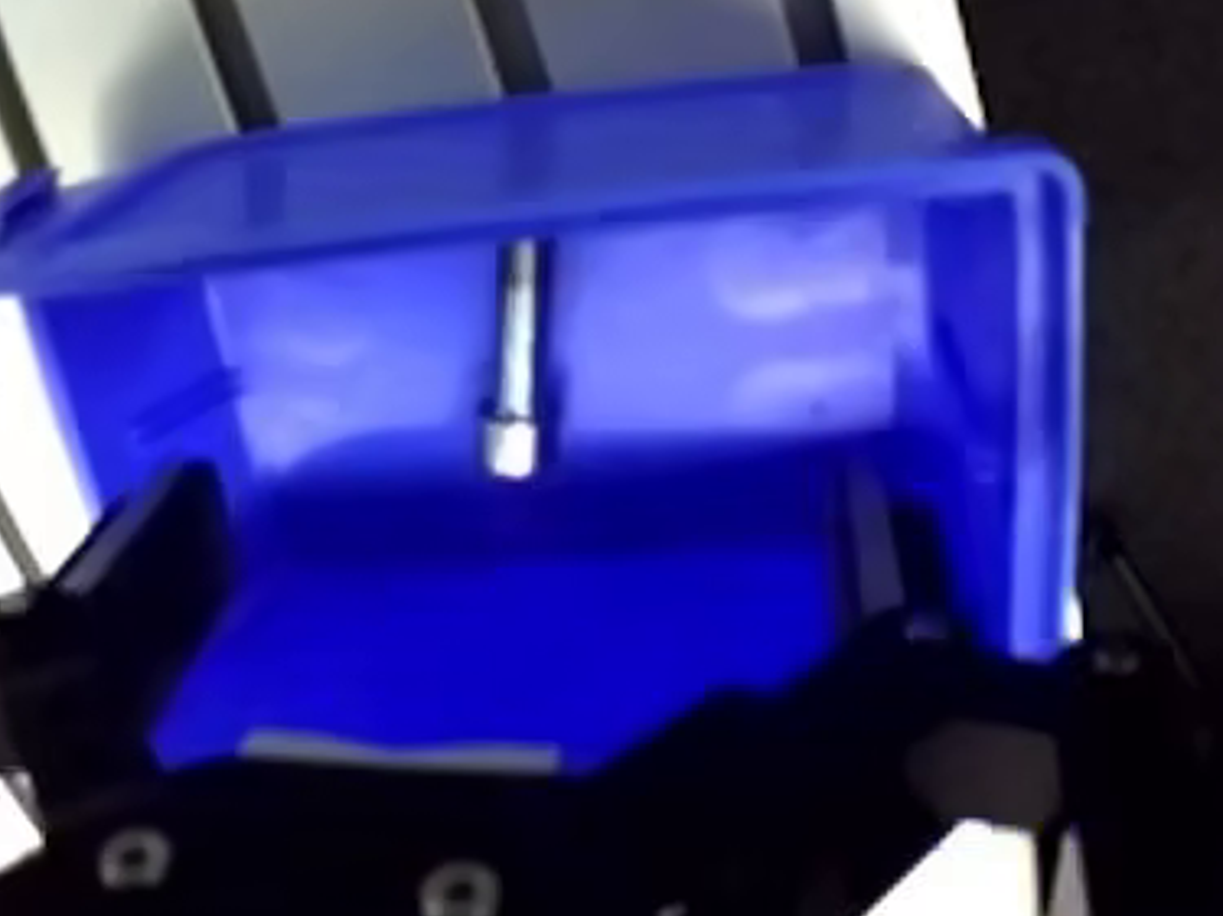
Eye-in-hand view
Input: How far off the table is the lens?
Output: 21.2 cm
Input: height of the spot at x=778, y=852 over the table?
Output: 14.4 cm
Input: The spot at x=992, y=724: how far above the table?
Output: 11.9 cm
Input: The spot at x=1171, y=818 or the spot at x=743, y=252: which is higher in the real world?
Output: the spot at x=1171, y=818
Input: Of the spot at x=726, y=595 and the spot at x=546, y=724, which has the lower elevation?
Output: the spot at x=726, y=595
